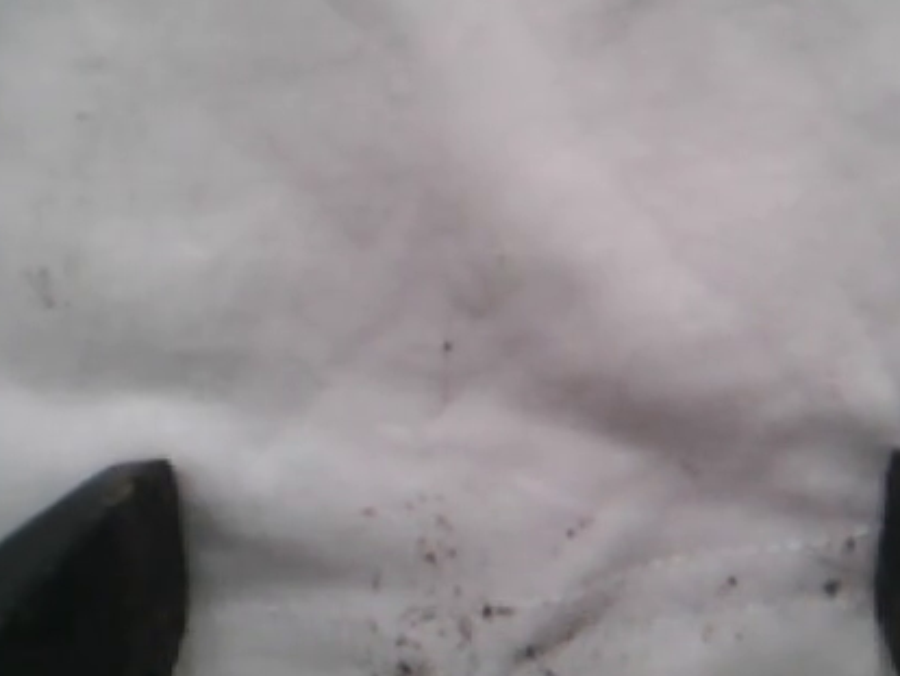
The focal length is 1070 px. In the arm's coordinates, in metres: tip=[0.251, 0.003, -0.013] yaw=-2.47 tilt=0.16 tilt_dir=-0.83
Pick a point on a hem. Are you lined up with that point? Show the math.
Hem: pixel (701, 590)
Spot straight below the gripper: (537, 534)
Gap right in the picture ≈ 0.019 m
Gap up in the picture ≈ -0.007 m
Picture right, in the arm's axes = (cos(yaw), sin(yaw)) = (cos(-2.47), sin(-2.47)) = (-0.783, -0.622)
Picture up, in the arm's axes = (-sin(yaw), cos(yaw)) = (0.622, -0.783)
Move = gap right × picture right + gap up × picture up = 0.019 × (-0.783, -0.622) + (-0.007) × (0.622, -0.783) = (-0.019, -0.006) m
New position = tip + move = (0.251, 0.003) + (-0.019, -0.006) = (0.232, -0.003) m
Distance to move = √((-0.019)² + (-0.006)²) = 0.01992 m
Lined up (within 0.02 m)? 0.01992 < 0.02, so yes
